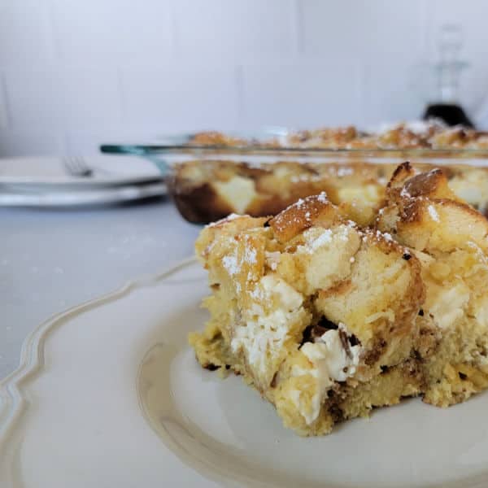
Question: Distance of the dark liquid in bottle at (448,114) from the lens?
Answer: approximately 95.3 centimeters

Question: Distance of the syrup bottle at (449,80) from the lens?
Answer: approximately 101.5 centimeters

